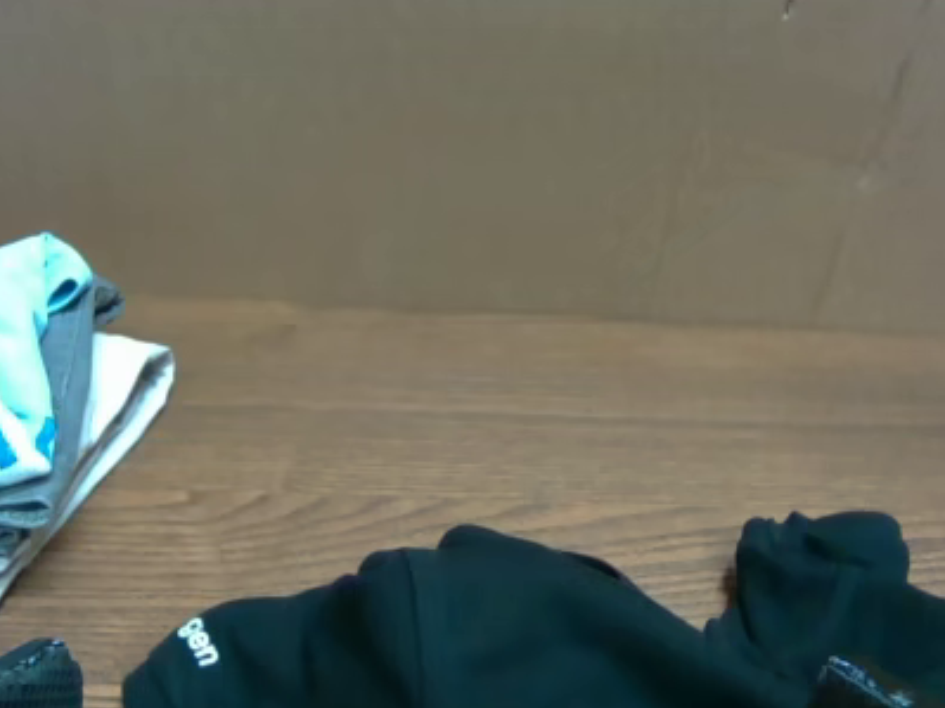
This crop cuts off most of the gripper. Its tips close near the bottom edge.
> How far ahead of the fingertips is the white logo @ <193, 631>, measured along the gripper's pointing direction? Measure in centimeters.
The white logo @ <193, 631> is 14.4 centimeters ahead.
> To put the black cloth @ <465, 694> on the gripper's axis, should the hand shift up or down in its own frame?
The gripper should go down.
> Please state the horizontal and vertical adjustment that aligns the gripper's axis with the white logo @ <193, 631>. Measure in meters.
It's 0.093 meters left and 0.122 meters down in the gripper's frame.
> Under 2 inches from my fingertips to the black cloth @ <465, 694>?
nope
